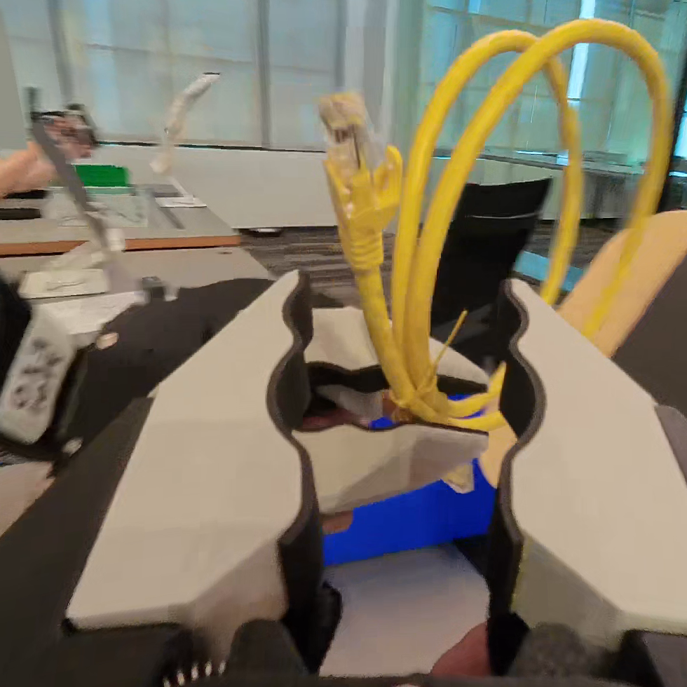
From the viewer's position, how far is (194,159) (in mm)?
4916

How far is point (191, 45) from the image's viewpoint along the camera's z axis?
15.511ft

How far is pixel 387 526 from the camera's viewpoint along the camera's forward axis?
494 millimetres

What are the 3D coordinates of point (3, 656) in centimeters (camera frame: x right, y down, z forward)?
(-3.4, 3.2, 6.3)

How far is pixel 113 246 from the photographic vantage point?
1.393 m

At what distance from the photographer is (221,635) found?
6.7 cm

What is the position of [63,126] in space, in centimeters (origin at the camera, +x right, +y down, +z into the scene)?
(-90.3, -72.3, 197.5)

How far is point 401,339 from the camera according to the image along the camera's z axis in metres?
0.153

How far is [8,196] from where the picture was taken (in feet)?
7.606

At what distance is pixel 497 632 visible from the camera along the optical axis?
340mm

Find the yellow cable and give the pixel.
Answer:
(416, 289)
